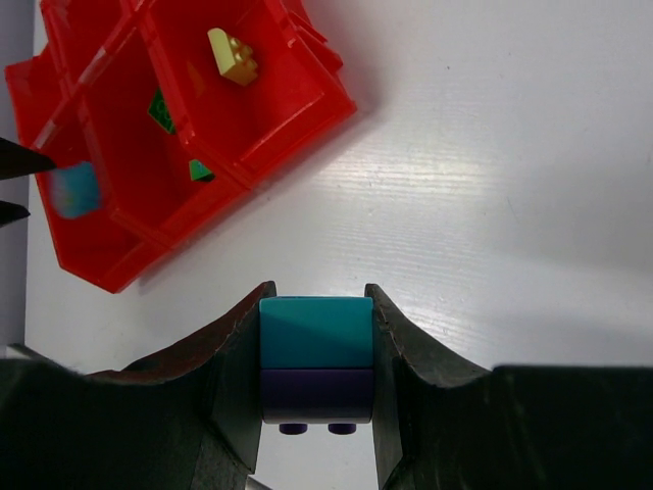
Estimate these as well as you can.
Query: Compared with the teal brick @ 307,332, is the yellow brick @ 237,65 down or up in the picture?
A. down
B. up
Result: B
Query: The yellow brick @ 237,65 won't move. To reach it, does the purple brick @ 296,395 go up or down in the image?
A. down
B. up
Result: B
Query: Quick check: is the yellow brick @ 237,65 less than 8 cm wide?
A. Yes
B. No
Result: A
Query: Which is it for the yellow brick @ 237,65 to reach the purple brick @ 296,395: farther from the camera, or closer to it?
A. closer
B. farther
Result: A
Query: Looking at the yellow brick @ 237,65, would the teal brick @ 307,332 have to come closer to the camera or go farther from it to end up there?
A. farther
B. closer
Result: A
